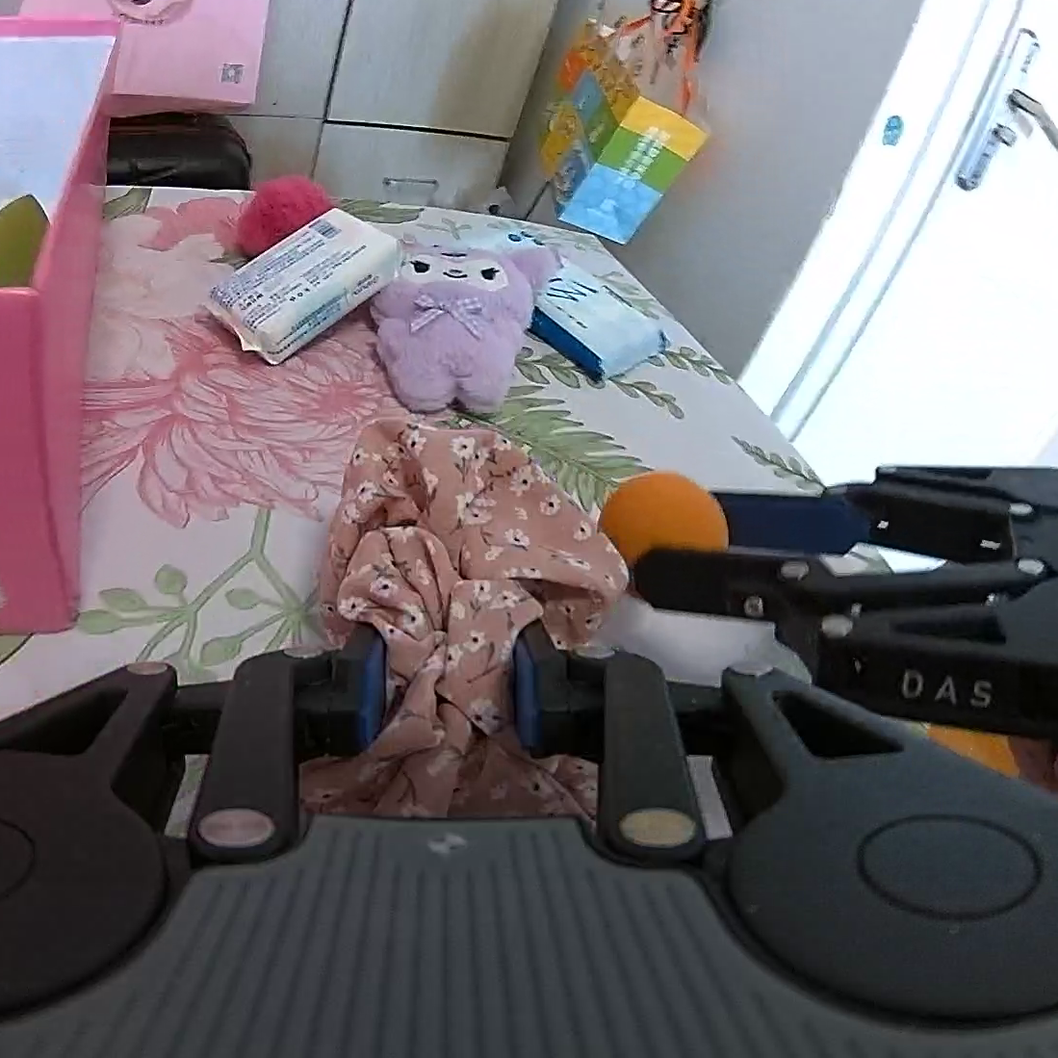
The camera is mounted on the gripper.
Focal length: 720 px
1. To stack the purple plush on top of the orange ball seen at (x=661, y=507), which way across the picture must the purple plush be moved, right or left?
right
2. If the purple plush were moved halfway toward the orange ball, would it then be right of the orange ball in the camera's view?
no
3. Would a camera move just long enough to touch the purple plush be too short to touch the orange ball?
no
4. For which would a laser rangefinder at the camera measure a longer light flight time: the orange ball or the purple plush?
the purple plush
